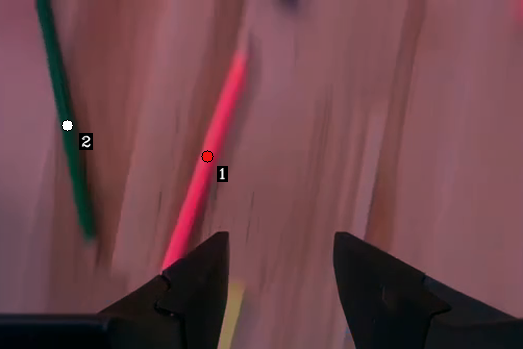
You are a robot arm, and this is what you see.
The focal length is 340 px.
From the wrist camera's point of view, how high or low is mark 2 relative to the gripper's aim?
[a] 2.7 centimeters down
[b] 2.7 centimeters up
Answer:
b
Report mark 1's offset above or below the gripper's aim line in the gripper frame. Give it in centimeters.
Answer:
1.1 centimeters up
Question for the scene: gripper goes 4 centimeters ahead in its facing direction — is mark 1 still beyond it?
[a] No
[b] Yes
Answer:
b
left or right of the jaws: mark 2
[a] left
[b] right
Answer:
a
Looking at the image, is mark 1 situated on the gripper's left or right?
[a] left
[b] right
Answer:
a
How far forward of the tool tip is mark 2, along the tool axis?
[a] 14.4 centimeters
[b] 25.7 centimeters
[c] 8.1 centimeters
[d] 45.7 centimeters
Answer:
c
